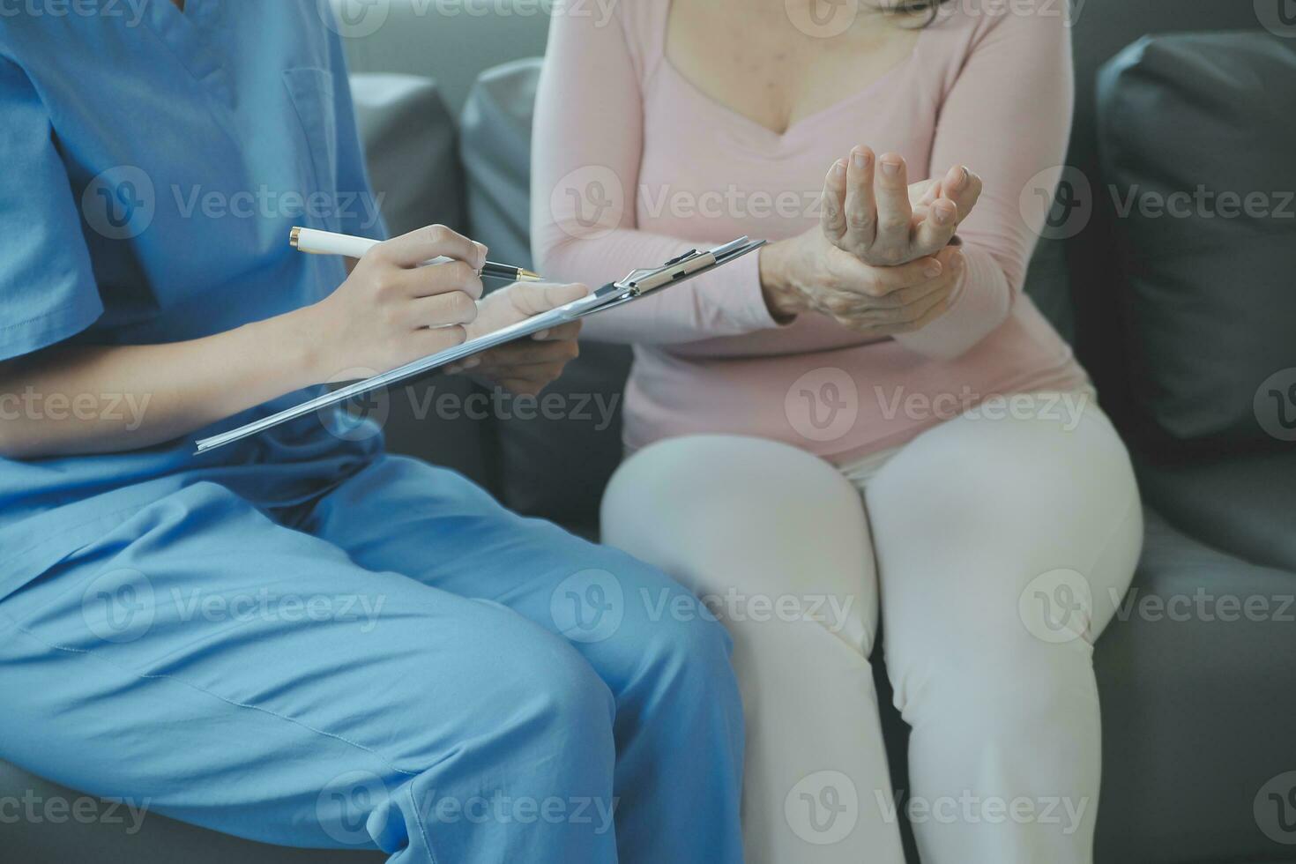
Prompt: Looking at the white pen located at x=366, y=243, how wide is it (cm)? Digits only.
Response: 1.1

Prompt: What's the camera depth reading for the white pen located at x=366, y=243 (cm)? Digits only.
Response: 93.1

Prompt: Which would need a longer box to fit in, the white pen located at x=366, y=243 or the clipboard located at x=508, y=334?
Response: clipboard

